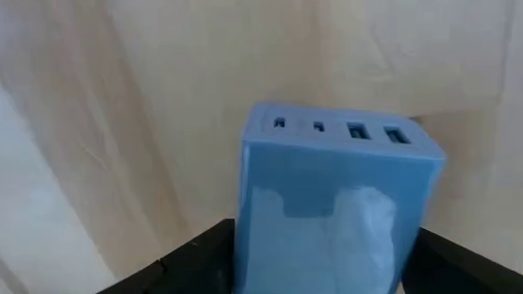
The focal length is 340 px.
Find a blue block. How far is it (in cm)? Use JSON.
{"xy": [342, 165], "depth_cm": 7.4}
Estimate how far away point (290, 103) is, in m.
0.093
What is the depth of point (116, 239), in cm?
11.8
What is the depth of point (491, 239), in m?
0.114
